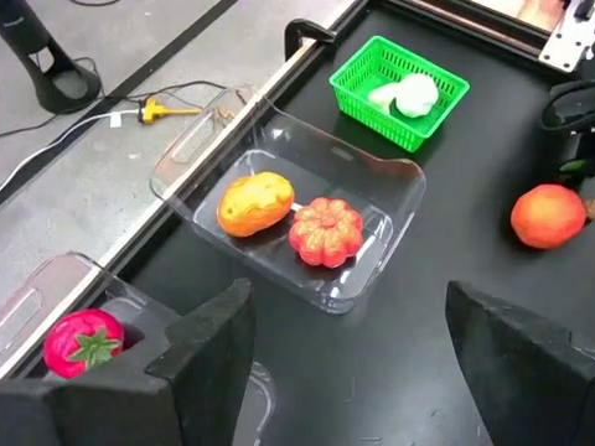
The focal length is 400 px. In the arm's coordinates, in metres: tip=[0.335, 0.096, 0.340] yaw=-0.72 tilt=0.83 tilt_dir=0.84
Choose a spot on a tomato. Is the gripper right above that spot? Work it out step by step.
Tomato: at (83, 342)
Going straight down, the gripper lands at: (325, 399)
Gap right in the picture ≈ -0.232 m
Gap up in the picture ≈ 0.044 m
Picture right, in the arm's axes = (cos(yaw), sin(yaw)) = (cos(-0.72), sin(-0.72)) = (0.752, -0.659)
Picture up, in the arm's axes = (-sin(yaw), cos(yaw)) = (0.659, 0.752)
Move = gap right · picture right + gap up · picture up = -0.232 · (0.752, -0.659) + 0.044 · (0.659, 0.752) = (-0.145, 0.186) m
Goal = tip + move = (0.335, 0.096) + (-0.145, 0.186) = (0.190, 0.282) m
Distance to move = √((-0.145)² + 0.186²) = 0.236 m
Lined up (within 0.02 m)? 0.236 ≥ 0.02, so no
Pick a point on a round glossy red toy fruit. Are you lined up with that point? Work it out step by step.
Round glossy red toy fruit: at (549, 212)
Going straight down, the gripper lands at: (325, 399)
Gap right in the picture ≈ 0.247 m
Gap up in the picture ≈ 0.184 m
Picture right, in the arm's axes = (cos(yaw), sin(yaw)) = (cos(-0.72), sin(-0.72)) = (0.752, -0.659)
Picture up, in the arm's axes = (-sin(yaw), cos(yaw)) = (0.659, 0.752)
Move = gap right · picture right + gap up · picture up = 0.247 · (0.752, -0.659) + 0.184 · (0.659, 0.752) = (0.307, -0.024) m
Goal = tip + move = (0.335, 0.096) + (0.307, -0.024) = (0.642, 0.072) m
Distance to move = √(0.307² + (-0.024)²) = 0.308 m
Lined up (within 0.02 m)? 0.308 ≥ 0.02, so no
